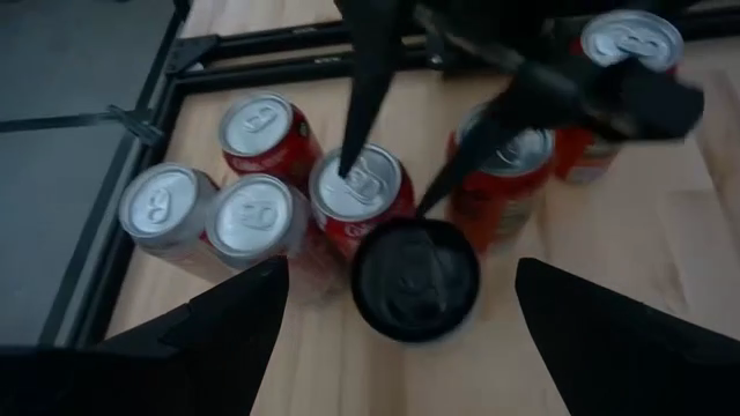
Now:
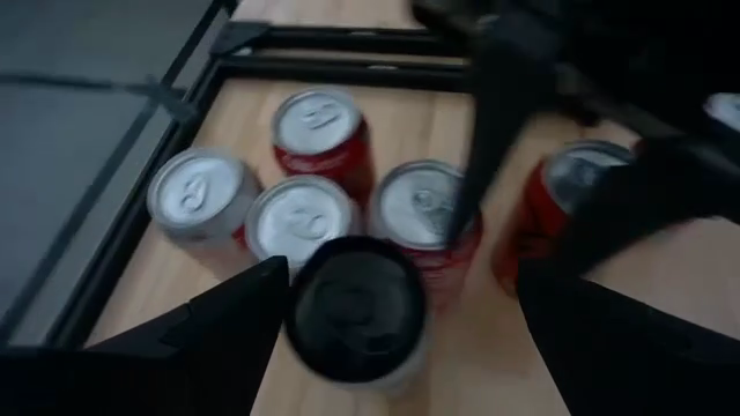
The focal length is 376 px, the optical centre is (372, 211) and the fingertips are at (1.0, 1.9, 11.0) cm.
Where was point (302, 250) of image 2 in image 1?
[259, 238]
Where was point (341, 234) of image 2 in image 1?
[288, 219]
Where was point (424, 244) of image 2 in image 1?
[360, 215]
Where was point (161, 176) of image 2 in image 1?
[128, 195]
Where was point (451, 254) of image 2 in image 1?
[383, 220]
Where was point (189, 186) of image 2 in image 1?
[154, 200]
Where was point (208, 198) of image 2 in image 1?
[172, 207]
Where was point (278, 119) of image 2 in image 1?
[224, 129]
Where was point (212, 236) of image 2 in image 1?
[181, 240]
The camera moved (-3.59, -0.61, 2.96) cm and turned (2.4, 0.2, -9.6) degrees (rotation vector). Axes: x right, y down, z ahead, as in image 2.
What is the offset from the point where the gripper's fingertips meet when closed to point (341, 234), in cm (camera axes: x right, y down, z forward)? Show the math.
In image 1: (288, 219)
Lens distortion: small
Without the rotation = (288, 219) rotated by (-2.4, -0.2, 9.6) degrees = (285, 220)
Disparity in x = 285 - 341 = -56 px
Pixels from centre = 285 - 372 = -87 px
Depth = (focal length · move right - pixels from centre · move ahead) / disparity = (376 · (-3.59) - (-87) · 2.96) / (-56) = (-1349.84 - (-257.52)) / (-56) = -1092.32 / (-56) = 19.5 cm
Right of the camera = (x - centre x) · depth / focal length = (341 - 372) · 19.5 / 376 = -1.6 cm
Down from the camera = (y - centre y) · depth / focal length = (234 - 211) · 19.5 / 376 = 1.2 cm
Offset = (right, down, depth) - fingertips = (-1.6, 1.2, 19.5) - (1.0, 1.9, 11.0) = (-2.6, -0.7, 8.5) cm
Between the fingers? no
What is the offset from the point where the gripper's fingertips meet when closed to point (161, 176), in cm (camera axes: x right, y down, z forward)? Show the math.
In image 1: (128, 195)
Lens distortion: small
Without the rotation = (128, 195) rotated by (-2.4, -0.2, 9.6) degrees = (132, 170)
Disparity in x = 132 - 161 = -29 px
Pixels from centre = 132 - 372 = -240 px
Depth = (focal length · move right - pixels from centre · move ahead) / disparity = (376 · (-3.59) - (-240) · 2.96) / (-29) = (-1349.84 - (-710.4)) / (-29) = -639.44 / (-29) = 22.0 cm
Right of the camera ≈ -12.5 cm
Down from the camera ≈ -2.1 cm
Offset = (right, down, depth) - fingertips = (-12.5, -2.1, 22.0) - (1.0, 1.9, 11.0) = (-13.5, -4.0, 11.0) cm
Between the fingers? no
